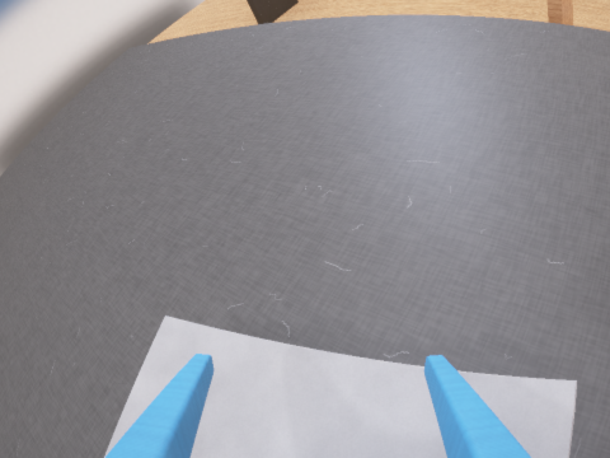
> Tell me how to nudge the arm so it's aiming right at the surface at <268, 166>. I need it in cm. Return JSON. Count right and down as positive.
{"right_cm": -4.8, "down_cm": -2.6}
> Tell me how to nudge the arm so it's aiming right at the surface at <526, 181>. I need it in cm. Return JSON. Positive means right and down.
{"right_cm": 14.8, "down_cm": -3.8}
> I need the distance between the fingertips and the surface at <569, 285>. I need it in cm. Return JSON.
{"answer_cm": 16.3}
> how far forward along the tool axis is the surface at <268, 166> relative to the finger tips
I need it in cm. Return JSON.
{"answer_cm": 25.9}
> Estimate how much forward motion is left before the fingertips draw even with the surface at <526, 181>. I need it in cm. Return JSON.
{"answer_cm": 14.4}
